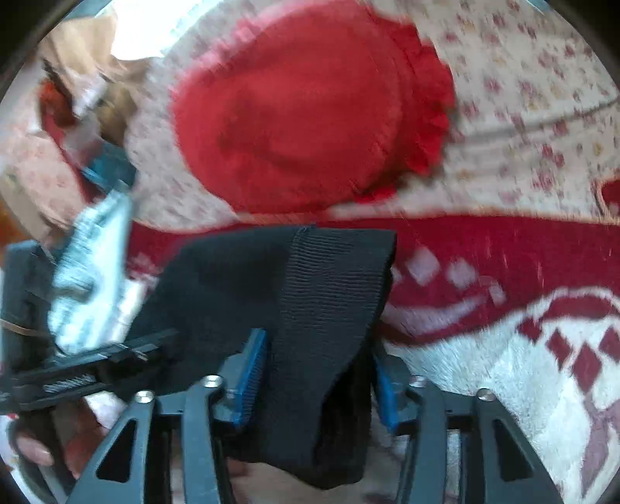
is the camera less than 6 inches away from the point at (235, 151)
nope
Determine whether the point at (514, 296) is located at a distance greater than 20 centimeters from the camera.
nope
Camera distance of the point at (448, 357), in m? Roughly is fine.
approximately 0.11 meters
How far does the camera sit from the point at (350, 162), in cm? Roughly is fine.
approximately 25 centimeters
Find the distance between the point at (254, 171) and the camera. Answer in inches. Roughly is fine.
approximately 11 inches
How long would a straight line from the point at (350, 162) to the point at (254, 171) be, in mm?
approximately 128 millimeters
